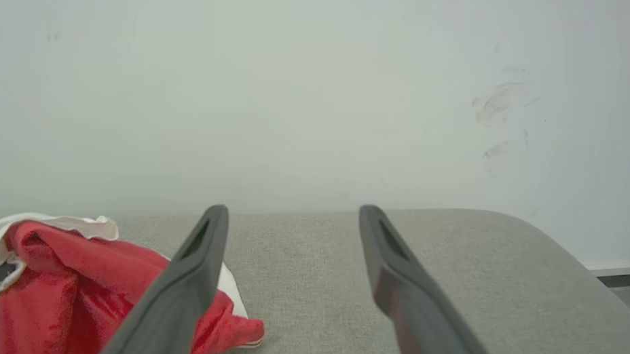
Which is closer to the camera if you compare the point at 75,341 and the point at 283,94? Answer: the point at 75,341
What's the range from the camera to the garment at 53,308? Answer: around 18.2 cm
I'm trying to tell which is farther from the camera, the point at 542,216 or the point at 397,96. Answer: the point at 542,216
